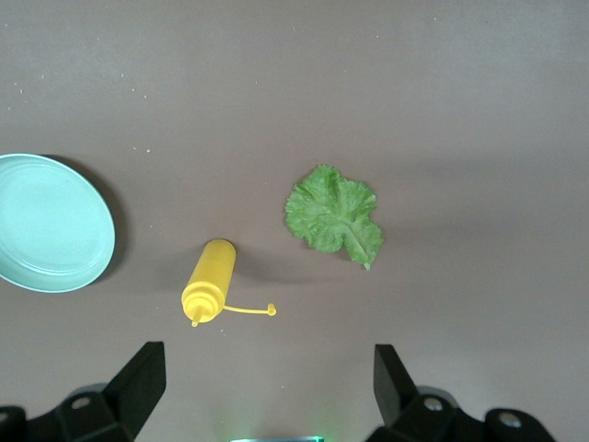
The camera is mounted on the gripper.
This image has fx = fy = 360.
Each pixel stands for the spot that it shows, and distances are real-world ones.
how far away is the spot at (365, 309) from the spot at (296, 124) -> Approximately 12.0 inches.
Which is further into the scene, the spot at (560, 393) or the spot at (296, 124)? -> The spot at (560, 393).
which one is more distant the spot at (91, 240) or the spot at (362, 340) -> The spot at (362, 340).
The spot at (416, 92) is how far from the camera? -> Approximately 18.0 inches.
How far away from the viewer does the spot at (365, 309) sit? -> Approximately 22.3 inches.
Find the distance between the spot at (84, 249) and the camera. -> Approximately 20.1 inches.
What is the Euclidean distance between the spot at (362, 340) and the spot at (84, 249)? -> Approximately 17.7 inches.
Using depth, how far is the spot at (416, 92) from the spot at (560, 393)? -> Approximately 23.7 inches.
